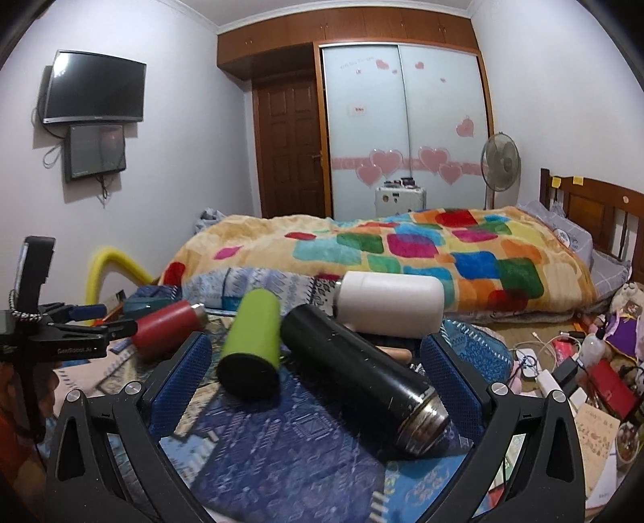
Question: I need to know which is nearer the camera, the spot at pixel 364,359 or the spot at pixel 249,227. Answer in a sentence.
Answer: That's the spot at pixel 364,359.

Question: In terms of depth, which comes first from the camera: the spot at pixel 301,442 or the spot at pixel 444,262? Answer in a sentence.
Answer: The spot at pixel 301,442 is closest.

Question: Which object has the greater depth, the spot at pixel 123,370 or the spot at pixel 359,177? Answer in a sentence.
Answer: The spot at pixel 359,177 is further away.

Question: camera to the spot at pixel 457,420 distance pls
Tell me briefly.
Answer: Approximately 6.7 cm.

